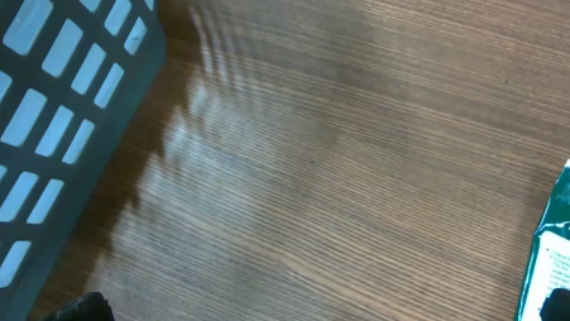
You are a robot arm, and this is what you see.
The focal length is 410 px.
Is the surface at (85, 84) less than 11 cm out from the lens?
nope
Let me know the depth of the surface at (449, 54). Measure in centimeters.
27.5
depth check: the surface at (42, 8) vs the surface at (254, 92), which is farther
surface at (254, 92)
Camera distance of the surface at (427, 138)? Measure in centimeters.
26.2
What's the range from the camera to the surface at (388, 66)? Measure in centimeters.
28.1
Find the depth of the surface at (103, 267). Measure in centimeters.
28.0
